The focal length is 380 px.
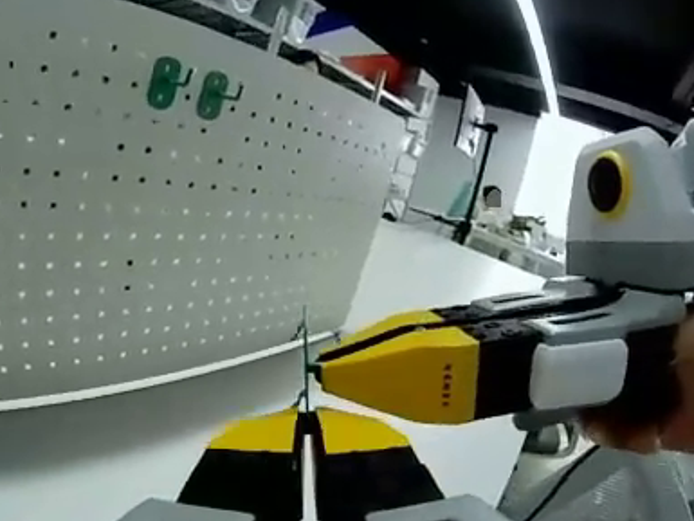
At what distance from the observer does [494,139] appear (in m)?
5.318

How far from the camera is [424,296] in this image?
0.981 m

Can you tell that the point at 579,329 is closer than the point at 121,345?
Yes

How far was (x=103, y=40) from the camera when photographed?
0.204 meters

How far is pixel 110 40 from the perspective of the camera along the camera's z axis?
0.208 m

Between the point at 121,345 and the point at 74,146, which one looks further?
the point at 121,345

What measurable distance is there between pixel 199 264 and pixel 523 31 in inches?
161.29

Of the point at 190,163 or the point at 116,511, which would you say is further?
the point at 190,163

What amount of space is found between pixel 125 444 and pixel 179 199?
23.8 cm

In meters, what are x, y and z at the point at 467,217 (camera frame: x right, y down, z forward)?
(0.724, -0.246, 2.193)

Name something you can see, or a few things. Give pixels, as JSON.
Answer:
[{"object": "thin wire", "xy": [305, 377]}]

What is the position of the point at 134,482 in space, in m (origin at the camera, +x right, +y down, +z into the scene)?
(-0.170, 0.193, 0.246)

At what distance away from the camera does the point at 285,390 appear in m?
0.454

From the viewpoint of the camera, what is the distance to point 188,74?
10.72 inches

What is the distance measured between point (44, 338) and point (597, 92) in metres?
5.304

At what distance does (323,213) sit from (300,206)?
4.7cm

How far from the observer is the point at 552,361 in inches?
3.78

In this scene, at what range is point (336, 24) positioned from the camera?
133.82 inches
